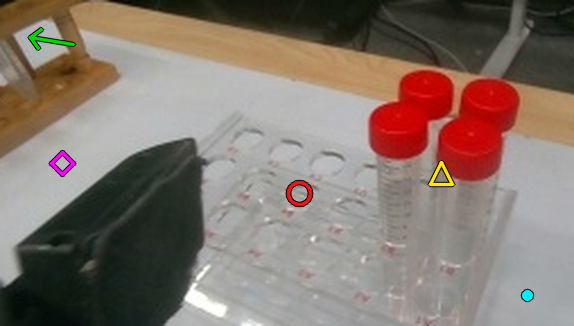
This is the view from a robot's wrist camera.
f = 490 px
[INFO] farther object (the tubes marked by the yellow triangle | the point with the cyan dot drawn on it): point with the cyan dot drawn on it
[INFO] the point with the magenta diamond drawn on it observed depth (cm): 38.9
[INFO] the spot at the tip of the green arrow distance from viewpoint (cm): 57.4
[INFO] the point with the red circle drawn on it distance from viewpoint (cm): 23.0
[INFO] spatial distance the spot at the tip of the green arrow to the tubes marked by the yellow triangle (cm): 54.7
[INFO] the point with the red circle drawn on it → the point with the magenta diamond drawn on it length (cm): 23.3
